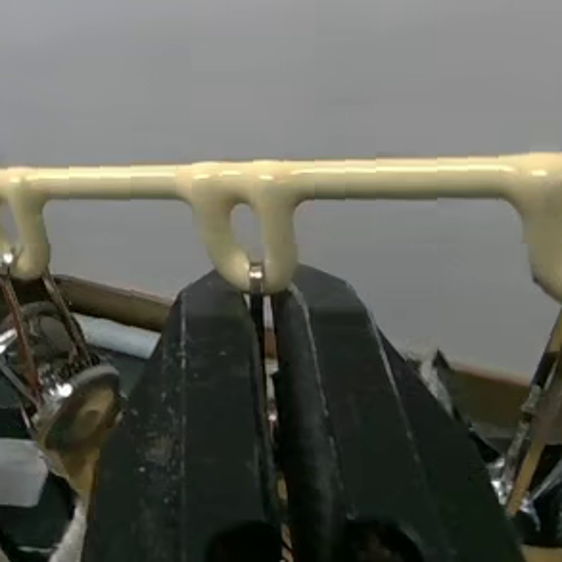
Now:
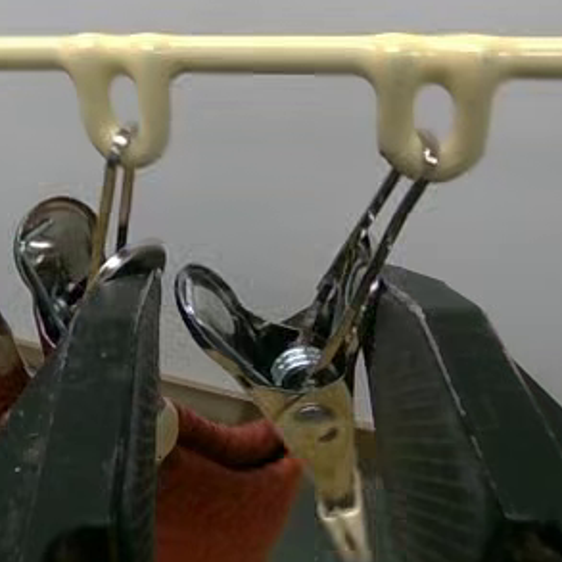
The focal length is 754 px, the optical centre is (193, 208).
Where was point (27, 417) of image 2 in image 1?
on the gripper
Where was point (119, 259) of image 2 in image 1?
moved
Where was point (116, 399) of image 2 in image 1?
on the gripper
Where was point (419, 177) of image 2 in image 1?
moved
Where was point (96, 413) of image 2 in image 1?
on the gripper
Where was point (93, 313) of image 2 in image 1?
on the gripper
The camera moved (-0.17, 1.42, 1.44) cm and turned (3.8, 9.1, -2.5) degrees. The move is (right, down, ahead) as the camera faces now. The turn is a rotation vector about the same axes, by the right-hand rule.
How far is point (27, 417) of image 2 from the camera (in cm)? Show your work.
In image 1: it moves with the camera, so can't triangulate
Estimated depth ≈ 7.1 cm
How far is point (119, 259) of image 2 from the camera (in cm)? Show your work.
In image 1: it moved, so can't triangulate
Estimated depth ≈ 10.3 cm
